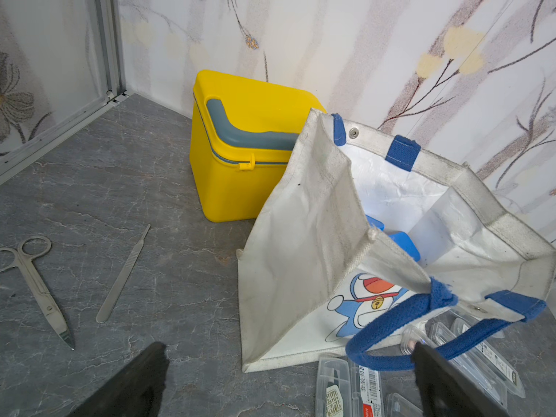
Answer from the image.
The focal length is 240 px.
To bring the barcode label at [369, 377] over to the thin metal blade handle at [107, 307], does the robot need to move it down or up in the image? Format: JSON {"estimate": "up"}
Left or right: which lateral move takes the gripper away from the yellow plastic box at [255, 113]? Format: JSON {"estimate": "right"}
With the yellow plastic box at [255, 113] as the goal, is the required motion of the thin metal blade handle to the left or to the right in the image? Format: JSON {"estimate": "right"}
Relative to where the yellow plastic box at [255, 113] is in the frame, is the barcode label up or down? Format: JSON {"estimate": "down"}
